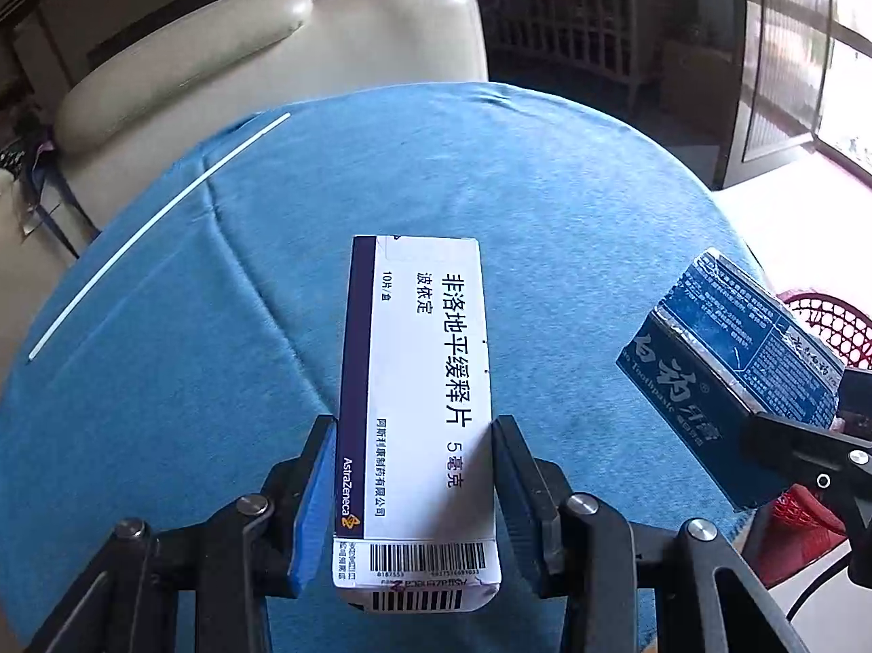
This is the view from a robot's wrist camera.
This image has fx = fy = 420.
Hey, how wide's the cardboard box at (413, 531)? (Unit: mm) A rough figure will do. Return JSON.
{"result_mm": 43}

So how far away from us is the blue cloth in this picture? (Unit: mm) A rough figure will do. Return JSON.
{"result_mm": 295}

Say the depth of the cardboard box at (413, 531). (Unit: mm) A rough figure will do. Return JSON.
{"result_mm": 99}

